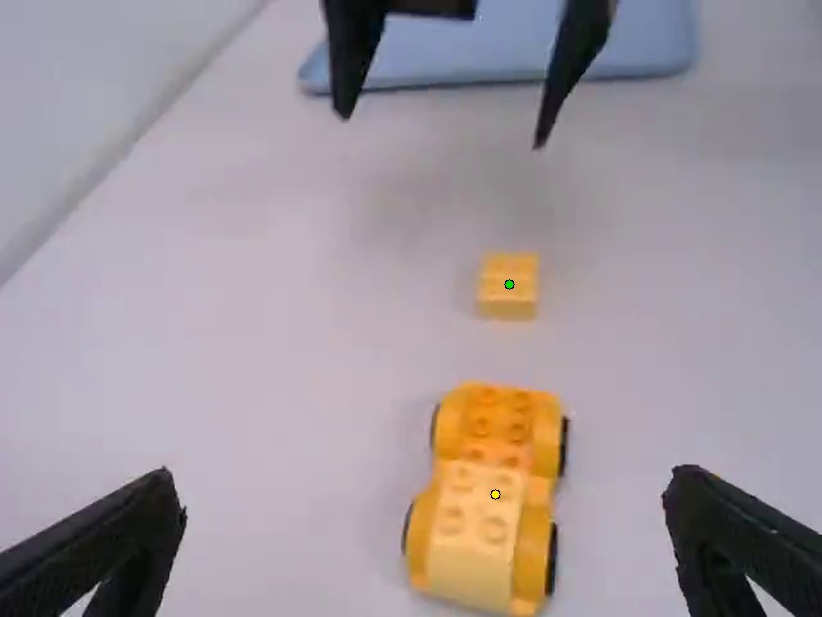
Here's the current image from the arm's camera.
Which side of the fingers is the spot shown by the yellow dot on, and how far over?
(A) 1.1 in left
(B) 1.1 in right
B
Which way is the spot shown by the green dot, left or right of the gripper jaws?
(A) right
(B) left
A
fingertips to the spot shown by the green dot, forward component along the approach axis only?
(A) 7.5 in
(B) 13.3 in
A
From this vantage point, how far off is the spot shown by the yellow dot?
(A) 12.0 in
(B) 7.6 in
B
